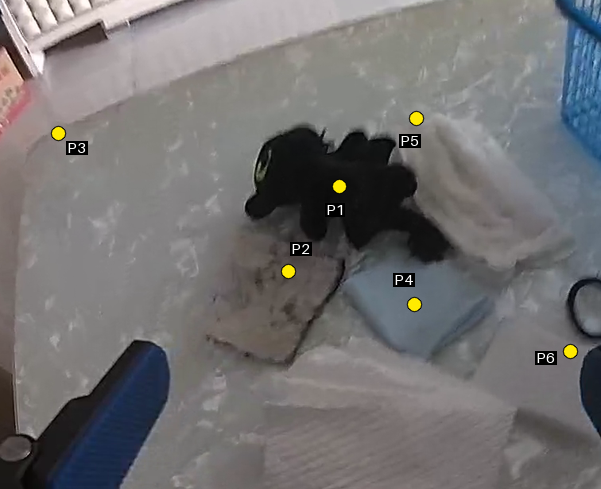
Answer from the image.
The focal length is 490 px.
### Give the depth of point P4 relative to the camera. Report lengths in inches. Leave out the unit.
13

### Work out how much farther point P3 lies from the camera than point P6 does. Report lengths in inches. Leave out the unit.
10

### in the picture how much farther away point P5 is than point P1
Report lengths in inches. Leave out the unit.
3

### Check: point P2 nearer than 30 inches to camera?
yes

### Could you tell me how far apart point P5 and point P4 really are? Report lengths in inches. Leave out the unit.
7

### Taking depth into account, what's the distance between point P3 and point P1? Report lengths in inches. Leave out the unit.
15

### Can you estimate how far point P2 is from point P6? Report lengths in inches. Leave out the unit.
8

